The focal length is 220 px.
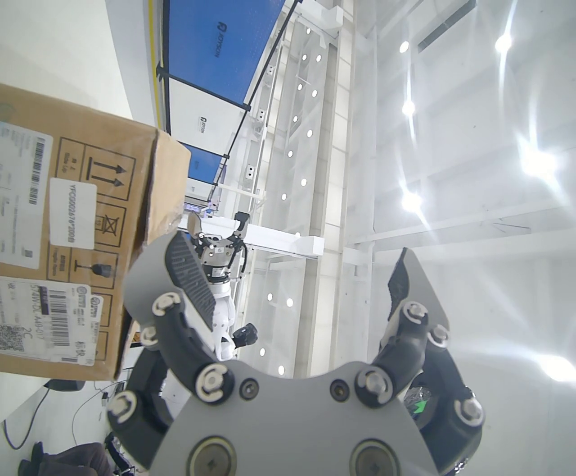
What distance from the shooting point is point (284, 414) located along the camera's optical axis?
0.051 m

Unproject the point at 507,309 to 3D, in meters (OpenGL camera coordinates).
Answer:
(3.257, -1.106, -3.080)

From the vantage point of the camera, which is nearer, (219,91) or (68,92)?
(68,92)

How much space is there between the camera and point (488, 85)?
3.384 meters

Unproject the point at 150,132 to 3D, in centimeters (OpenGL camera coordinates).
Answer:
(-10.3, 7.5, -14.8)

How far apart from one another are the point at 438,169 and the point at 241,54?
3916 mm

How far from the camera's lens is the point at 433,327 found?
0.246 feet

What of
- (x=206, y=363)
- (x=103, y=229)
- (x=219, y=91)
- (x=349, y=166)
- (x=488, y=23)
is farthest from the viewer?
(x=349, y=166)

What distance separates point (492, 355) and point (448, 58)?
17.948 feet

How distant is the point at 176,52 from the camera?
218.7 centimetres

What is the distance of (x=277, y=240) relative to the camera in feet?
19.172

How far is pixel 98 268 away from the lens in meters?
0.161

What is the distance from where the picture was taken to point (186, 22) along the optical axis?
189.0cm

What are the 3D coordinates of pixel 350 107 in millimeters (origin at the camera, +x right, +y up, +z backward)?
(1552, 3633, -5902)

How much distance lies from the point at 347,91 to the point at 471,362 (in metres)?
6.797

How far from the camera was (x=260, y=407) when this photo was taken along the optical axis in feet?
0.171

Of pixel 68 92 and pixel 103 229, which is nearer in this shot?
pixel 103 229

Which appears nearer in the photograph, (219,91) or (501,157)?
(219,91)

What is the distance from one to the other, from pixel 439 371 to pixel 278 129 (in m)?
7.828

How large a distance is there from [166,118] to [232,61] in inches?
68.25

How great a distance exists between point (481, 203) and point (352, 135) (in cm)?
364.0

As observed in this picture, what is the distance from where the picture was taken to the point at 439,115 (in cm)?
414.3

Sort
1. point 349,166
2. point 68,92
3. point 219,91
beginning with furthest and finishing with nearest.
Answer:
point 349,166 > point 219,91 > point 68,92
